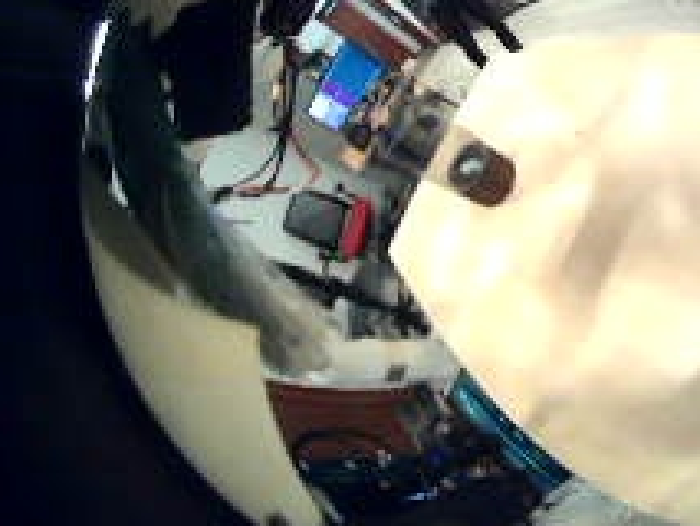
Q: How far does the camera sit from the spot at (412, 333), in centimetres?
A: approx. 177.2cm
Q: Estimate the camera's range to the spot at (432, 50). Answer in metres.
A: approx. 3.023m
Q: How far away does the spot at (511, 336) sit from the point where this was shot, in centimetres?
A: approx. 36.7cm
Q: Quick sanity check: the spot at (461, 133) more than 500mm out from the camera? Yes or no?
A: no
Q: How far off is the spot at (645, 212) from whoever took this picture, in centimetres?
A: approx. 14.8cm
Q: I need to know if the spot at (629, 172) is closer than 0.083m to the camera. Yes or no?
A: no
